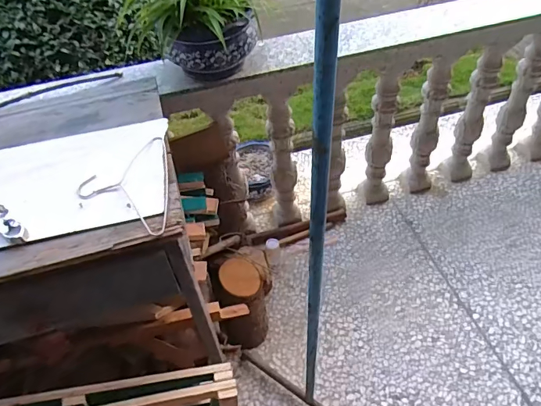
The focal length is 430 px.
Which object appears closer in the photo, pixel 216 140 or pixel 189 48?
pixel 189 48

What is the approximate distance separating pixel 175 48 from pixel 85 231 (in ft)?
1.758

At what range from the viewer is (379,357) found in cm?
140.3

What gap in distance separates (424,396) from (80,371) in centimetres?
101.6

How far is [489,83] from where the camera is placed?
5.130 ft

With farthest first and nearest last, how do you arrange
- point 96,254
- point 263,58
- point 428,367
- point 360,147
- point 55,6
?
point 360,147 → point 55,6 → point 428,367 → point 263,58 → point 96,254

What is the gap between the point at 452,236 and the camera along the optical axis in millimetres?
1697

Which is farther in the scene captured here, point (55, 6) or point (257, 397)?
point (55, 6)

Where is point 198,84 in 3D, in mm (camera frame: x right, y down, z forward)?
(-200, -327, 1196)

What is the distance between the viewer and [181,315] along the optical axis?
1.093 m

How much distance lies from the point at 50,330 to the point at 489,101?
1.621 metres

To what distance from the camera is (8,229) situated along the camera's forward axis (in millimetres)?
773

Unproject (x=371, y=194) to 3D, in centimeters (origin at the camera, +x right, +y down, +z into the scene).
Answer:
(42.3, -3.8, 181.0)

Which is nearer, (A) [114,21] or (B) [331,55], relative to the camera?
(B) [331,55]

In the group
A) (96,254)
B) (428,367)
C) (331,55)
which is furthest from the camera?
(428,367)

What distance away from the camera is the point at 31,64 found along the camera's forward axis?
163.5 cm

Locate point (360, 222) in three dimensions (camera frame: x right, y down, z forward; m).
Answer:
(0.366, 0.081, 1.758)

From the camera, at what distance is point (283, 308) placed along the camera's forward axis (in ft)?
5.046

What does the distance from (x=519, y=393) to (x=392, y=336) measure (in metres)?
0.394

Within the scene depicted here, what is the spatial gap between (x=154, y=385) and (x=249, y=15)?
0.941 m

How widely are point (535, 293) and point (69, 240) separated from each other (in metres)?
1.506

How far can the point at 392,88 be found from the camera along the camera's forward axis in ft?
4.872

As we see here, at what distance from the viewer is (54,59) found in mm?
1659
